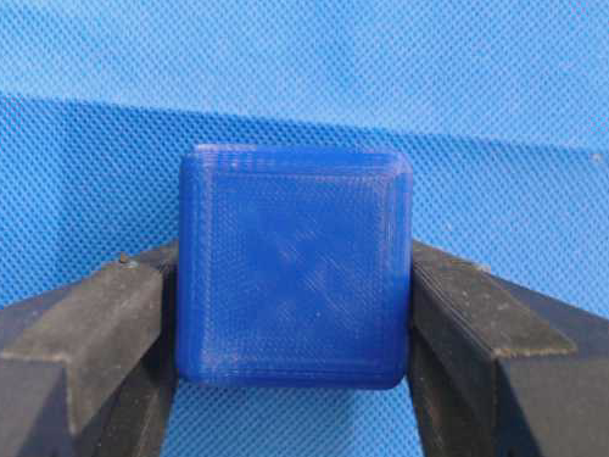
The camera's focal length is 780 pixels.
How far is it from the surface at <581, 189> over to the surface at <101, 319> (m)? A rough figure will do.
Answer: roughly 0.11 m
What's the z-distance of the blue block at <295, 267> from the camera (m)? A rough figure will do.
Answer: Approximately 0.13 m.
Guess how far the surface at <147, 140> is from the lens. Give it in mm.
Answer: 167 mm or so.
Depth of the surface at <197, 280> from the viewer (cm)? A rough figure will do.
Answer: I'd say 13 cm.
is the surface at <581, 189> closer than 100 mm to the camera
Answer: nope
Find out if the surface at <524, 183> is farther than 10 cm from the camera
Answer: yep
